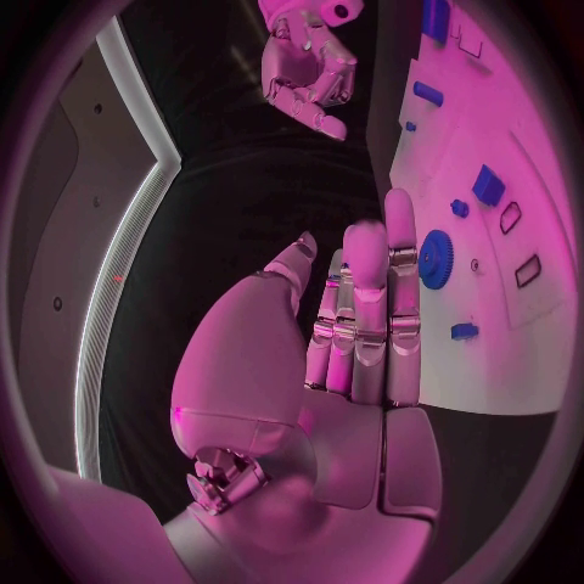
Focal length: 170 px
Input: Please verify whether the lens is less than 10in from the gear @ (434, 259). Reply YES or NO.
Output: YES.
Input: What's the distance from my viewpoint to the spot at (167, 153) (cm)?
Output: 111.3
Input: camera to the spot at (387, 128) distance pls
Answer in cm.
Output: 29.6
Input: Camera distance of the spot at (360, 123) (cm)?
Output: 90.9
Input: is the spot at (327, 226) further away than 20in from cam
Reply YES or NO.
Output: YES.
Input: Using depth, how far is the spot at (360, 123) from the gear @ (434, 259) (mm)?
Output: 1267
